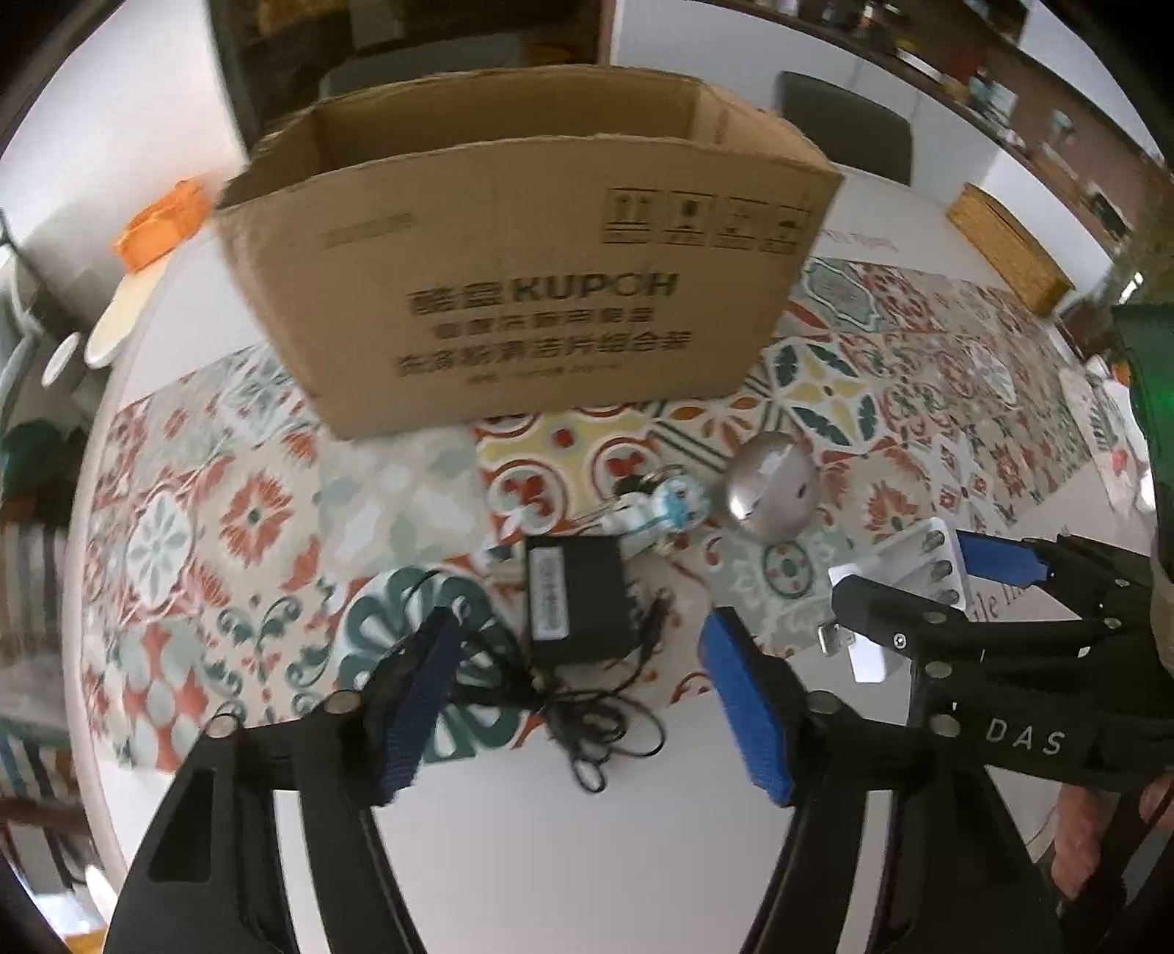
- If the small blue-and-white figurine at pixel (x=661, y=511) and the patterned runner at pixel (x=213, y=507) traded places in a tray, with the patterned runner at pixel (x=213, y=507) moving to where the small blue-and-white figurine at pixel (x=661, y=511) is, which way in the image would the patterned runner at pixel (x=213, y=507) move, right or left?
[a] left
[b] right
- b
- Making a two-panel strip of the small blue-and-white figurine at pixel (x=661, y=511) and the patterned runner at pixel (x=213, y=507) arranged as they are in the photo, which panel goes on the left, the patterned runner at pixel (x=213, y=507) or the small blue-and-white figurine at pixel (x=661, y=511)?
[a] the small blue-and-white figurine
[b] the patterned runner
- b
